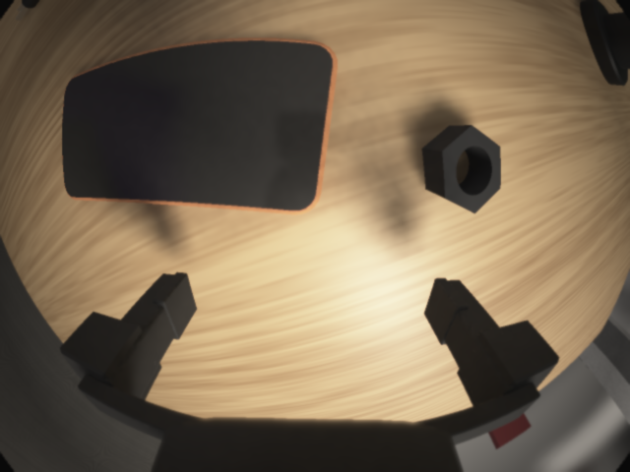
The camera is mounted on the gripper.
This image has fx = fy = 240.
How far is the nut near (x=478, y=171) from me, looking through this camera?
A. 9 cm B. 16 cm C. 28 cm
A

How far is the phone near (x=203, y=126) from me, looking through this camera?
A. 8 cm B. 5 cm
A

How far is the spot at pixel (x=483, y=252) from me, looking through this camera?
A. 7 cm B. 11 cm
B

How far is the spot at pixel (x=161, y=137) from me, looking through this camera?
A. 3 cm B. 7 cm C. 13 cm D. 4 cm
B

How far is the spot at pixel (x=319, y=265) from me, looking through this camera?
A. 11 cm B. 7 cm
A

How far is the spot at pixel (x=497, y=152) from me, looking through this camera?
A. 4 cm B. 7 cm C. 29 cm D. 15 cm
B

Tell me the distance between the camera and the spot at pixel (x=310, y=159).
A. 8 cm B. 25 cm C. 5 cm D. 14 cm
A

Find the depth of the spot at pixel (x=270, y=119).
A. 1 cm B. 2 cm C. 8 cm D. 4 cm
C

